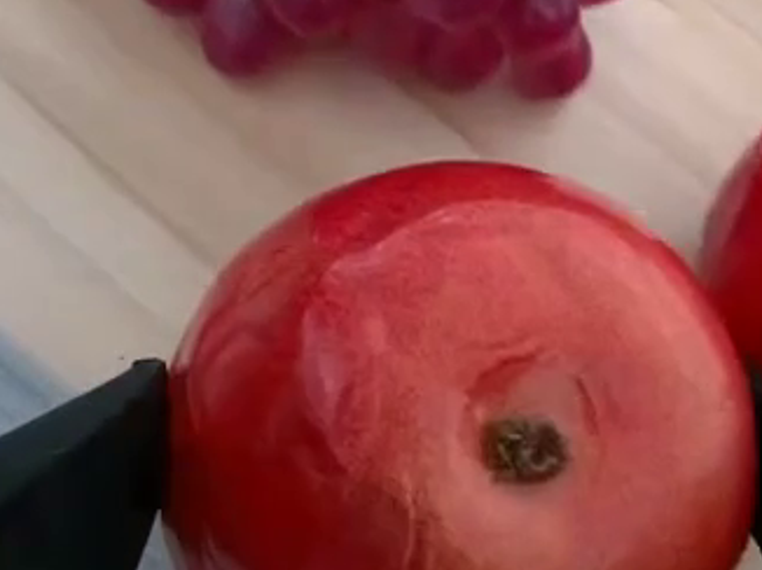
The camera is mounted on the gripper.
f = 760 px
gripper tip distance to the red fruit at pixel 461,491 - 0.033 m
